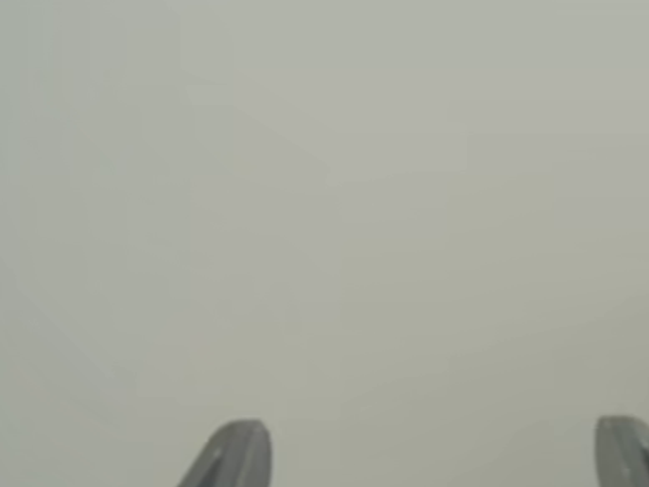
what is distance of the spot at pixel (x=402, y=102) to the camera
25.9 in
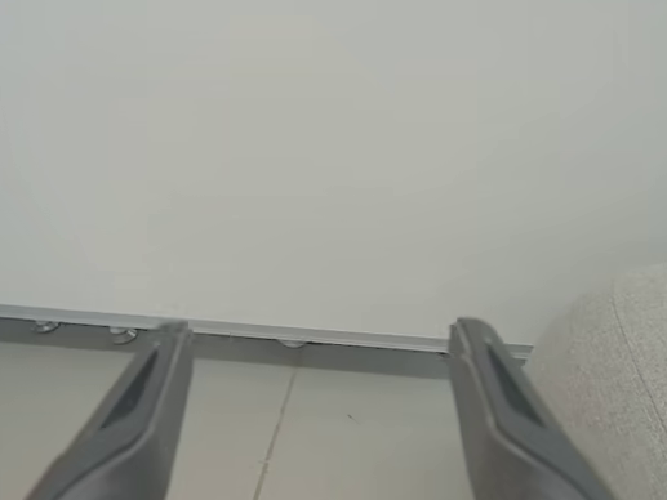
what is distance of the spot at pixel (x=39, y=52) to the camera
23.8 in
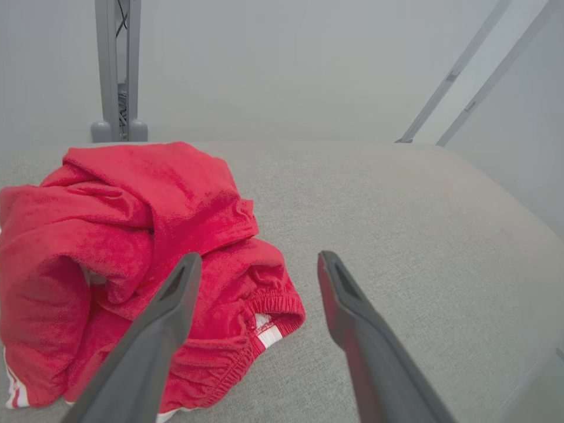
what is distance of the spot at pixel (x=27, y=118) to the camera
19.6 in
